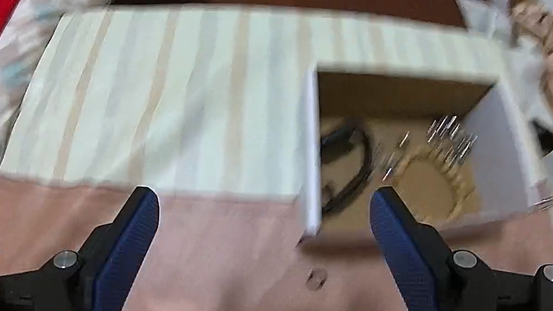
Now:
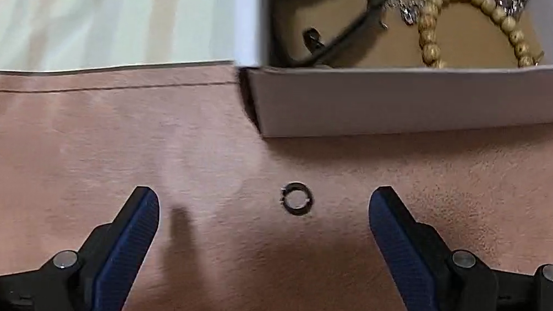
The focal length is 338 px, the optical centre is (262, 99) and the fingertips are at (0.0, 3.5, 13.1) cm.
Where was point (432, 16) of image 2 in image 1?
[402, 169]
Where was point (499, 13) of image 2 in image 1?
[445, 166]
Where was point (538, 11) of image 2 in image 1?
[476, 160]
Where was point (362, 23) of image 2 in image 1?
[359, 182]
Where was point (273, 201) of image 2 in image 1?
[303, 283]
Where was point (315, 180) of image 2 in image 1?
[330, 271]
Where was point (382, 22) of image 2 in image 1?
[370, 176]
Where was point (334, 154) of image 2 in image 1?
[339, 257]
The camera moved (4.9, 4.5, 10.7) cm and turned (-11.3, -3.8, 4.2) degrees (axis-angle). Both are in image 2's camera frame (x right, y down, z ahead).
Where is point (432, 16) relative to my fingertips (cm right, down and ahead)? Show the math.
Same point in image 1: (402, 169)
Lens distortion: too large to triangulate
Depth: about 15.9 cm
Right of the camera: about 9.0 cm
Down from the camera: about -4.4 cm
Offset = (right, down, depth) - fingertips = (9.0, -4.4, 15.9) - (0.0, 3.5, 13.1) = (9.0, -7.9, 2.8) cm
Between the fingers? no
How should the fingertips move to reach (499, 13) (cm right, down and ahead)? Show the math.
Same point in image 1: (445, 166)
Lens distortion: too large to triangulate
Depth: about 15.8 cm
Right of the camera: about 13.9 cm
Down from the camera: about -5.0 cm
Offset = (right, down, depth) - fingertips = (13.9, -5.0, 15.8) - (0.0, 3.5, 13.1) = (13.9, -8.5, 2.7) cm
Between the fingers? no
